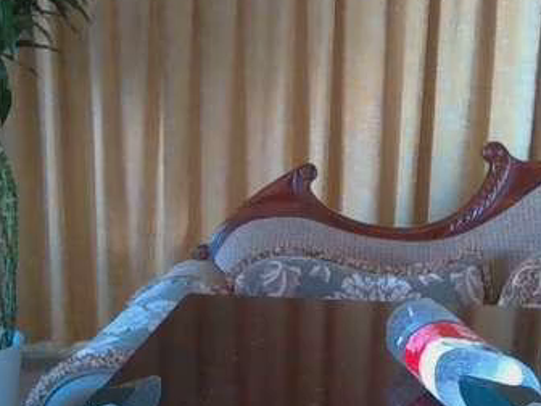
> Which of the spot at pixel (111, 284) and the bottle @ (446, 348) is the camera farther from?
The spot at pixel (111, 284)
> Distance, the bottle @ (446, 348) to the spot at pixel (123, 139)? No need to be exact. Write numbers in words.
Seven feet
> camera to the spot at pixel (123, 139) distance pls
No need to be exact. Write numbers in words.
Eight feet
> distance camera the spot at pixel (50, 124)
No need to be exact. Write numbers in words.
Eight feet
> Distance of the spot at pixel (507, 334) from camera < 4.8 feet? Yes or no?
Yes
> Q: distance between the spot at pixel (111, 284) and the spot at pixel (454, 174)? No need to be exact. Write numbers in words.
Five feet
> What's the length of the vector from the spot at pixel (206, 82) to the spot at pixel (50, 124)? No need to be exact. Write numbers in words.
Two feet
